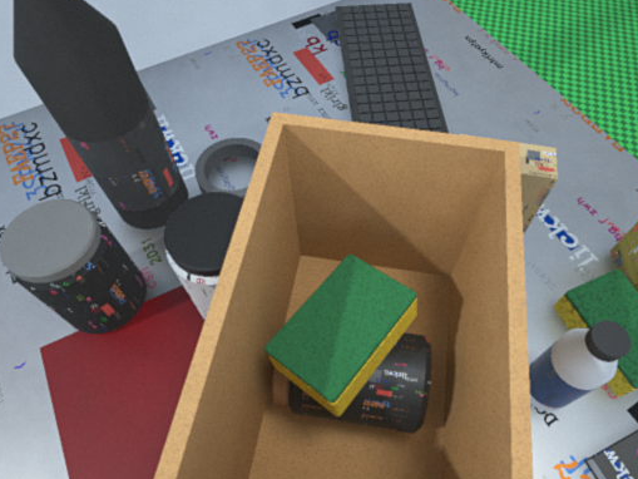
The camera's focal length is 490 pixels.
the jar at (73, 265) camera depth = 0.44 metres.
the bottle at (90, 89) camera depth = 0.43 metres.
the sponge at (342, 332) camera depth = 0.39 metres.
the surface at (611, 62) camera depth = 1.68 metres.
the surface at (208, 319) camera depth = 0.31 metres.
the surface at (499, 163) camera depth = 0.39 metres.
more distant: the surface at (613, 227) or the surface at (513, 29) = The surface at (513, 29).
